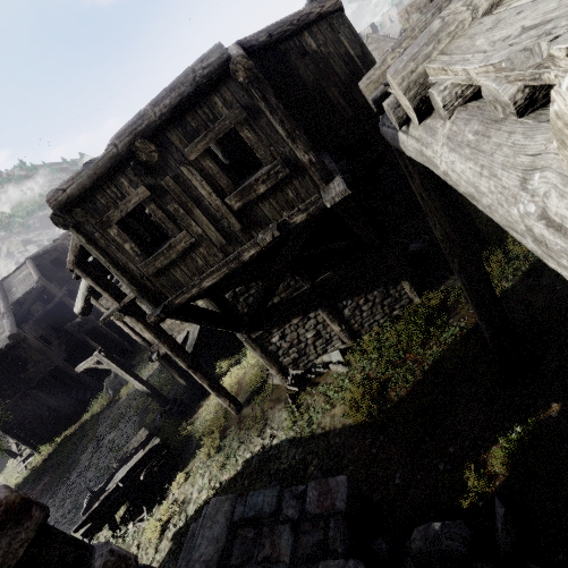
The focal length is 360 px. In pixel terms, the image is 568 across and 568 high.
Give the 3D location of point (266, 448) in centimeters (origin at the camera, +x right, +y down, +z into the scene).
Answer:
(-43, 448, 1034)

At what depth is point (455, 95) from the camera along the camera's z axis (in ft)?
6.64

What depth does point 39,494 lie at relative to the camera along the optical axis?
20645 mm

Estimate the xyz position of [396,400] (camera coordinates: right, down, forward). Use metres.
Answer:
(2.59, 2.66, 8.34)

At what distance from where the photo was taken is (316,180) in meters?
6.82

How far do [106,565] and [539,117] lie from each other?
382cm

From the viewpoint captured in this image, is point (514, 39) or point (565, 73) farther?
point (514, 39)

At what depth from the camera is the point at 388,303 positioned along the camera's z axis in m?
10.7

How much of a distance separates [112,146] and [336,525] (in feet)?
24.6

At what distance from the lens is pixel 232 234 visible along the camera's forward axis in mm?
7402

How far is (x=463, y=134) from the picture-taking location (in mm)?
1863

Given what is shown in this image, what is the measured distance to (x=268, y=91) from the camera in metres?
6.20

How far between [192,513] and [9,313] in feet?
67.9

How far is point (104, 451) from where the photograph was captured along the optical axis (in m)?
18.7

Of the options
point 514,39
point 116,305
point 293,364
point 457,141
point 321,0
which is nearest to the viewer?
point 514,39

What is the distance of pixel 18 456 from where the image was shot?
2717cm

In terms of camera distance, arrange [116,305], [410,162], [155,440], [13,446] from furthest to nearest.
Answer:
[13,446] > [155,440] > [116,305] > [410,162]

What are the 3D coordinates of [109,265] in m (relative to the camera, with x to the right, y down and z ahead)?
(-3.56, -0.40, 7.72)

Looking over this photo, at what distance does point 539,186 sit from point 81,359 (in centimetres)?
3375

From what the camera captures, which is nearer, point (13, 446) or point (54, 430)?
point (54, 430)

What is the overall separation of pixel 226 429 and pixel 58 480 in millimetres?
12807

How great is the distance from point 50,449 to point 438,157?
1188 inches

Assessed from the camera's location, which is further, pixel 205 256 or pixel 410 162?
pixel 205 256
